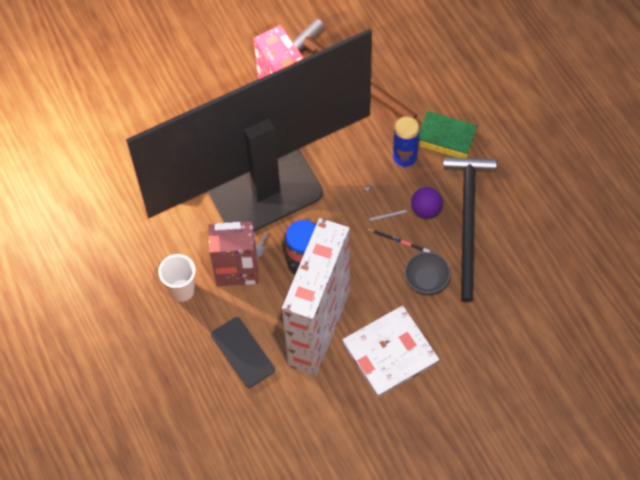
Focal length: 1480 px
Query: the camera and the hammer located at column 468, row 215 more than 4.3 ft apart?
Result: yes
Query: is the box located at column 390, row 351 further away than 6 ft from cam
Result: yes
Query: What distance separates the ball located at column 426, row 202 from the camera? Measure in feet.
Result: Around 10.1 ft.
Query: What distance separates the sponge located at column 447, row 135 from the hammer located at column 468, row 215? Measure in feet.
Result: ~0.6 ft
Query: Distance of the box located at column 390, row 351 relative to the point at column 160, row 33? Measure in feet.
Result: Close to 3.0 ft.
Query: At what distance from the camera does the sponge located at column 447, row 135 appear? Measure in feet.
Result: Close to 10.4 ft.
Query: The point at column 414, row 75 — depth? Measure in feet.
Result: The camera is 10.7 ft from the point at column 414, row 75.
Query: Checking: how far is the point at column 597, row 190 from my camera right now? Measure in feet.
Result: I'd say 10.3 ft.
